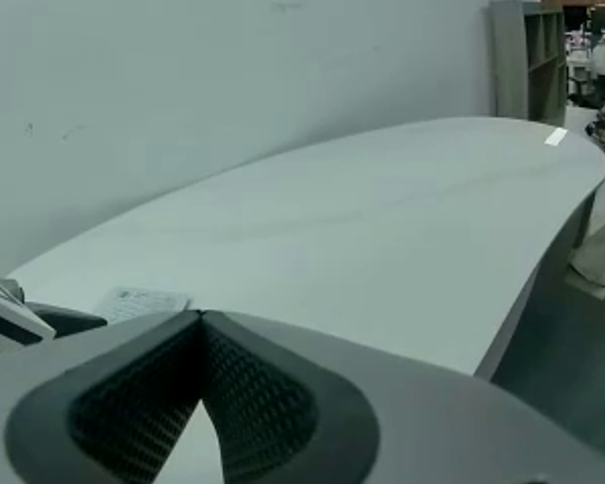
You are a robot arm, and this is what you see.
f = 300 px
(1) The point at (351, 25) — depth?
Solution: 0.659m
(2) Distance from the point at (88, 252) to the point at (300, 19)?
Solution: 0.650m
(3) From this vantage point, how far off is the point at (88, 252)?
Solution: 0.415m
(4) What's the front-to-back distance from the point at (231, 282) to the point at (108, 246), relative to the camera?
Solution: 0.075m
